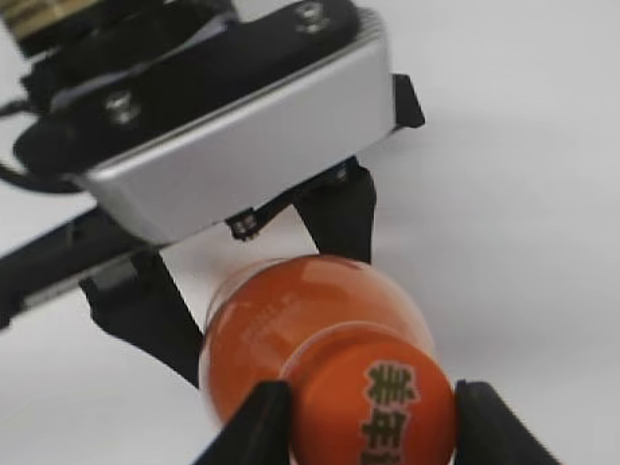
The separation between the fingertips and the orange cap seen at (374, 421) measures 0.6 in.
